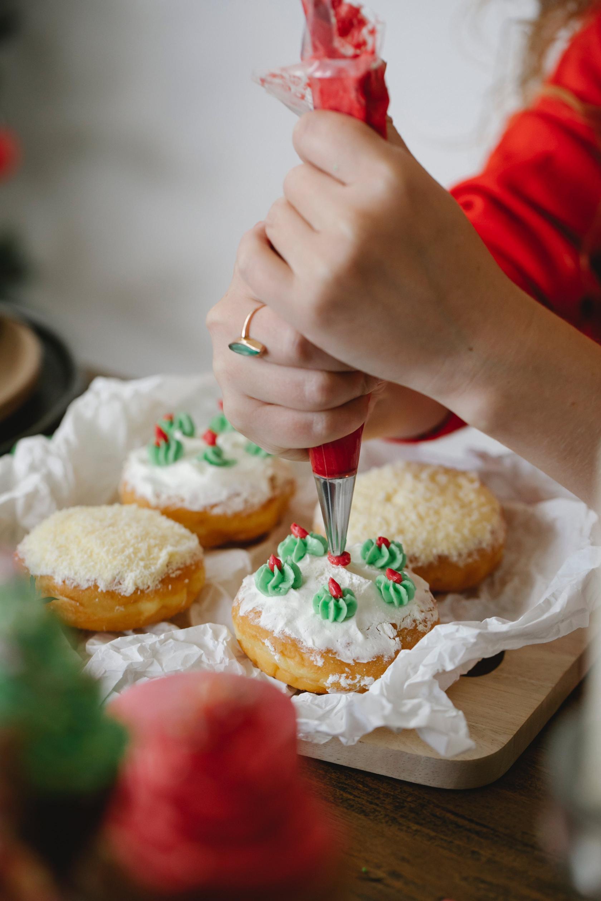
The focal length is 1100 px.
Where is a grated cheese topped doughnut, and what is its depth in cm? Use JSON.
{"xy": [431, 520], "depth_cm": 54.9}
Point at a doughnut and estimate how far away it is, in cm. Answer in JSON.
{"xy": [329, 615], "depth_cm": 45.9}
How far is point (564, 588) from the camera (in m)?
0.457
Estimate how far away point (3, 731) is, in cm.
25.1
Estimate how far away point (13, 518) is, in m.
0.549
